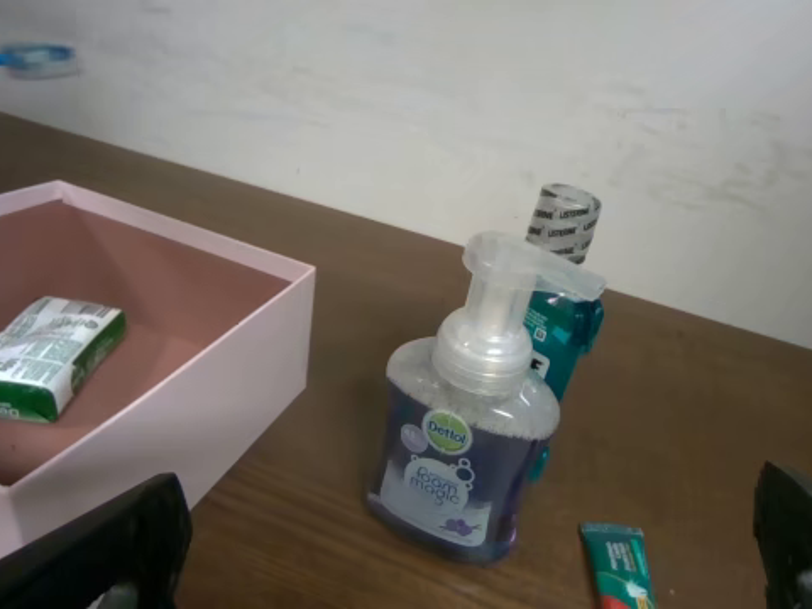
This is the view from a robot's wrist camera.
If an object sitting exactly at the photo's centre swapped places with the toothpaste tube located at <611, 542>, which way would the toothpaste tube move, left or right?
left

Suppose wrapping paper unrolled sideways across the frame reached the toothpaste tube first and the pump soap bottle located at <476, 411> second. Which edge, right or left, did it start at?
right

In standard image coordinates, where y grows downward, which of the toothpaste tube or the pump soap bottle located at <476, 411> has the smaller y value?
the pump soap bottle

